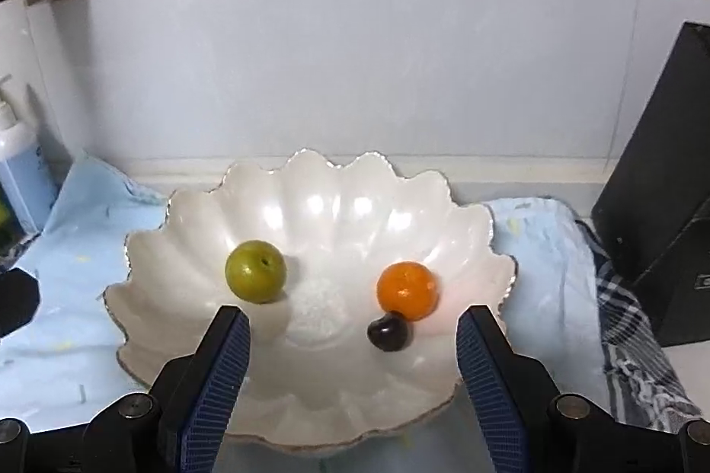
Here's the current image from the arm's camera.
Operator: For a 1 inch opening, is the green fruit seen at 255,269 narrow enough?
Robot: nope
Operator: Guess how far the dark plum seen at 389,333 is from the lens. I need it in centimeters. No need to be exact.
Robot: about 31 centimeters
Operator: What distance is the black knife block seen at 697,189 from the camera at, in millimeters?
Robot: about 242 millimeters
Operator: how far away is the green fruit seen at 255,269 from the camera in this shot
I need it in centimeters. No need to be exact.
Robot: about 34 centimeters
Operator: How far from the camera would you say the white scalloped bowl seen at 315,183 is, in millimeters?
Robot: about 426 millimeters
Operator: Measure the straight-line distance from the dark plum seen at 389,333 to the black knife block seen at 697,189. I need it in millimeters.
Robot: about 228 millimeters
